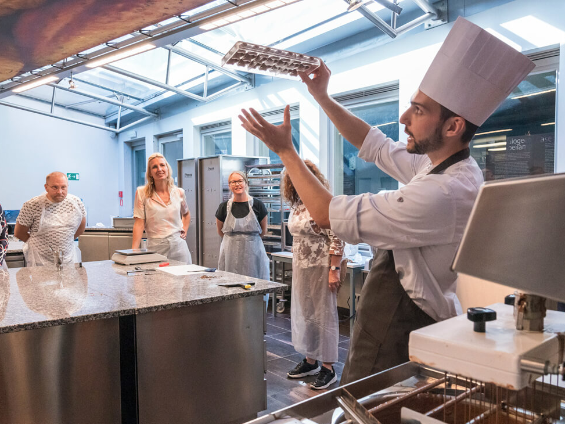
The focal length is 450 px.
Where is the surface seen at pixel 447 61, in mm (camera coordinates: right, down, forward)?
(441, -403, 1207)

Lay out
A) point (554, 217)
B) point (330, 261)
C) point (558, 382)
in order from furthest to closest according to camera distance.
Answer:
1. point (330, 261)
2. point (558, 382)
3. point (554, 217)

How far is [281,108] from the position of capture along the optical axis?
618 cm

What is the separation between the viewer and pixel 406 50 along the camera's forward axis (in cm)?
455

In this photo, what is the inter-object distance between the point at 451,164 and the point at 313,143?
4.52m

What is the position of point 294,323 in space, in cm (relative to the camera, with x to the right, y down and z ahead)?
(9, 87, 350)

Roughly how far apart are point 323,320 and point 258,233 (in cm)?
149

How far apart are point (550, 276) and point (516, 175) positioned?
381 centimetres

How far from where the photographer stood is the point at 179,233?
13.3 feet

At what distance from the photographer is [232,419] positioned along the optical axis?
2.29m

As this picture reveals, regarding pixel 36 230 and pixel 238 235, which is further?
pixel 238 235

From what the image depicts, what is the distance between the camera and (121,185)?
10.4 metres

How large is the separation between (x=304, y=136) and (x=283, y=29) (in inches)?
52.5

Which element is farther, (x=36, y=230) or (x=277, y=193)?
(x=277, y=193)

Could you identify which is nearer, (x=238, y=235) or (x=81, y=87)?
(x=238, y=235)

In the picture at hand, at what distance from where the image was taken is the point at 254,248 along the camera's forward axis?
454cm

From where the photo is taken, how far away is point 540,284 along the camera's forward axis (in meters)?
0.46

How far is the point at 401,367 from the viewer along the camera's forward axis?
0.95 meters

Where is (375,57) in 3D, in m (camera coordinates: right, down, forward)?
(1.01, -1.67, 4.87)

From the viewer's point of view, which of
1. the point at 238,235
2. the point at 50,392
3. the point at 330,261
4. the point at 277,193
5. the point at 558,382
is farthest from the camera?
the point at 277,193

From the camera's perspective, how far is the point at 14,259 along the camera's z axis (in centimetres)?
446

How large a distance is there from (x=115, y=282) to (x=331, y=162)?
12.1 feet

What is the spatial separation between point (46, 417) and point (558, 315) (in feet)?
6.21
